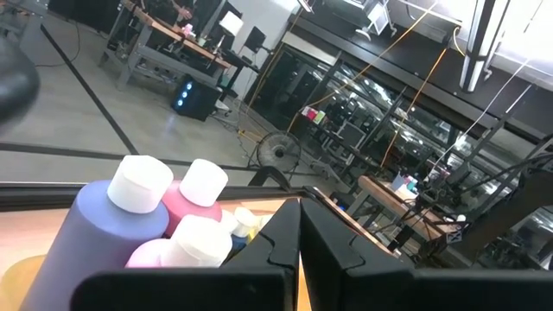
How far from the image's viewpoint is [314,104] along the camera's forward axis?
15.725 feet

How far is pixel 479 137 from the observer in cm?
375.5

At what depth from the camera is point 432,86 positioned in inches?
158.86

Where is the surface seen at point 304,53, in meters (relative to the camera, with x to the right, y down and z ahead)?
(0.465, -1.854, 4.933)

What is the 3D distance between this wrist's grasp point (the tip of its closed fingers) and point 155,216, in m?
0.09

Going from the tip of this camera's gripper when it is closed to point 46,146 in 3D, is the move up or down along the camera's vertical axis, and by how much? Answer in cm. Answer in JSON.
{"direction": "up", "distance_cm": 9.2}

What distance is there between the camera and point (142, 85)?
3.79 meters

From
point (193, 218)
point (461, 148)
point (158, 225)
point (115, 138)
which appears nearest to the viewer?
point (193, 218)

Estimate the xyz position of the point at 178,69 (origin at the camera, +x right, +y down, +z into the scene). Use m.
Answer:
(-1.272, -1.131, 3.558)

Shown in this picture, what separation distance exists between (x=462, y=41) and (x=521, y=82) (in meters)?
0.90

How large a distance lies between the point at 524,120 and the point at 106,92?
16.284 ft

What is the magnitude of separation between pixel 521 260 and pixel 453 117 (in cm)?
274.3

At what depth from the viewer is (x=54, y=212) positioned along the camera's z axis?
0.29 meters

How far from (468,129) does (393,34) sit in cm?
180.1

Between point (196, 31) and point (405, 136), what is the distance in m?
3.28

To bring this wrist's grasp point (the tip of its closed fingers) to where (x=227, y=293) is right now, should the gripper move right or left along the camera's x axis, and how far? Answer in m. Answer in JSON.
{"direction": "left", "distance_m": 0.016}

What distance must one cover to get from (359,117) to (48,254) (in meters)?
4.59

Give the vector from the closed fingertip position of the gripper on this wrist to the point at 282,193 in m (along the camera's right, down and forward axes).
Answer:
(0.000, 0.071, 0.597)

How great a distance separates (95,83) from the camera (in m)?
2.98

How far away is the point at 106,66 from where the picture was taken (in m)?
3.58

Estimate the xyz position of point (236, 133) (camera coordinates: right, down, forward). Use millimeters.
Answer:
(-671, -396, 4501)

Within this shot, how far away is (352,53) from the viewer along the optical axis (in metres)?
4.58

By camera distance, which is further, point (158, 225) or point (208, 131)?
point (208, 131)

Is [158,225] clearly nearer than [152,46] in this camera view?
Yes

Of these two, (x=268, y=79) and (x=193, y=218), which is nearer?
(x=193, y=218)

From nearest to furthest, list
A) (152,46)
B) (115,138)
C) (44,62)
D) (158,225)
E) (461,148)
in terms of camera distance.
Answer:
1. (158,225)
2. (115,138)
3. (44,62)
4. (152,46)
5. (461,148)

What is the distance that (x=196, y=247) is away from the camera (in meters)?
0.12
